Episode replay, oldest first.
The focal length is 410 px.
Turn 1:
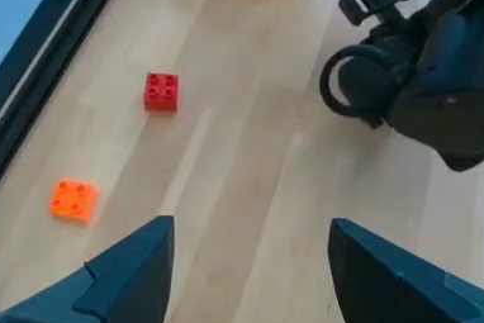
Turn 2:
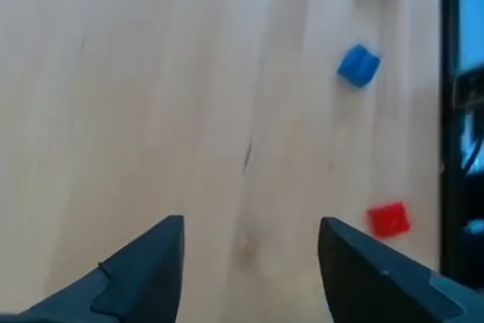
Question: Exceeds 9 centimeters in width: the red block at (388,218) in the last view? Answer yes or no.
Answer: No

